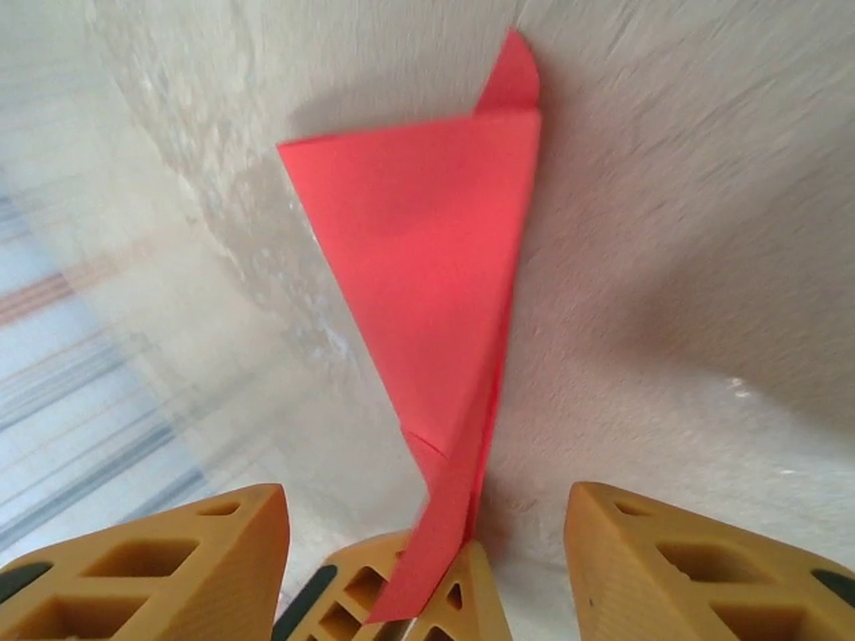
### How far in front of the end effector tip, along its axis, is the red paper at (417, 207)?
Still 4.9 centimeters.

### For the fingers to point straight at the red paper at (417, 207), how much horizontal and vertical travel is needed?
Just 0.3 centimeters to the left and 4.1 centimeters up.

